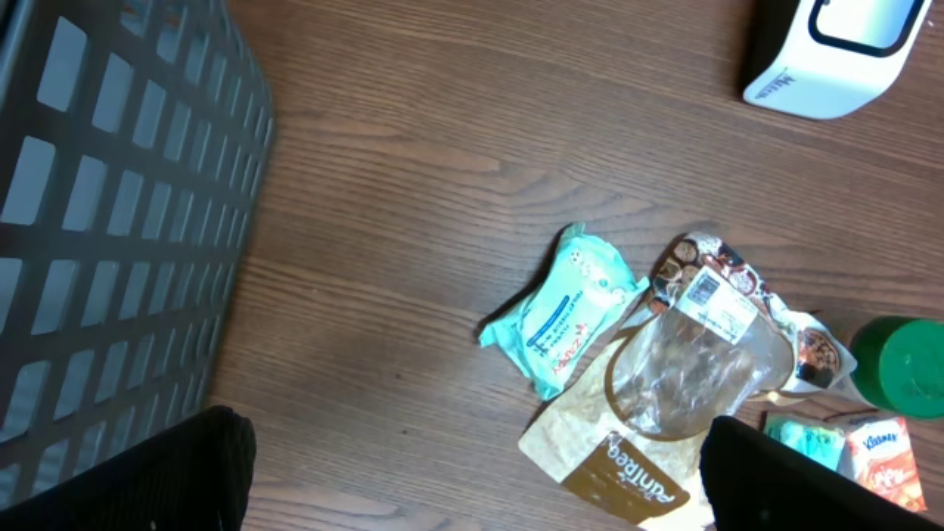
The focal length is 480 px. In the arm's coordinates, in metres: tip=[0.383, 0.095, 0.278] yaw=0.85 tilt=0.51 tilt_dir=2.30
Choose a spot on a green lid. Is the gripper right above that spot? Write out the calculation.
Green lid: pixel (900, 341)
Spot straight below the gripper: (446, 326)
Gap right in the picture ~ 0.297 m
Gap up in the picture ~ -0.001 m
Picture right, in the arm's axes = (cos(yaw), sin(yaw)) = (cos(0.85), sin(0.85)) = (0.660, 0.751)
Picture up, in the arm's axes = (-sin(yaw), cos(yaw)) = (-0.751, 0.660)
Move = gap right * picture right + gap up * picture up = 0.297 * (0.660, 0.751) + (-0.001) * (-0.751, 0.660) = (0.197, 0.222) m
Goal = tip + move = (0.383, 0.095) + (0.197, 0.222) = (0.580, 0.317) m
Length of the move = sqrt(0.197**2 + 0.222**2) = 0.297 m
Lined up (within 0.02 m)? 0.297 >= 0.02, so no
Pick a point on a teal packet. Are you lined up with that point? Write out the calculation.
Teal packet: pixel (552, 325)
Spot straight below the gripper: (446, 326)
Gap right in the picture ~ 0.077 m
Gap up in the picture ~ 0.004 m
Picture right, in the arm's axes = (cos(yaw), sin(yaw)) = (cos(0.85), sin(0.85)) = (0.660, 0.751)
Picture up, in the arm's axes = (-sin(yaw), cos(yaw)) = (-0.751, 0.660)
Move = gap right * picture right + gap up * picture up = 0.077 * (0.660, 0.751) + 0.004 * (-0.751, 0.660) = (0.048, 0.060) m
Goal = tip + move = (0.383, 0.095) + (0.048, 0.060) = (0.431, 0.155) m
Length of the move = sqrt(0.048**2 + 0.060**2) = 0.077 m
Lined up (within 0.02 m)? 0.077 >= 0.02, so no
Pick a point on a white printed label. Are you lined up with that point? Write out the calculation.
White printed label: pixel (713, 303)
Spot straight below the gripper: (446, 326)
Gap right in the picture ~ 0.195 m
Gap up in the picture ~ 0.022 m
Picture right, in the arm's axes = (cos(yaw), sin(yaw)) = (cos(0.85), sin(0.85)) = (0.660, 0.751)
Picture up, in the arm's axes = (-sin(yaw), cos(yaw)) = (-0.751, 0.660)
Move = gap right * picture right + gap up * picture up = 0.195 * (0.660, 0.751) + 0.022 * (-0.751, 0.660) = (0.112, 0.161) m
Goal = tip + move = (0.383, 0.095) + (0.112, 0.161) = (0.495, 0.256) m
Length of the move = sqrt(0.112**2 + 0.161**2) = 0.196 m
Lined up (within 0.02 m)? 0.196 >= 0.02, so no
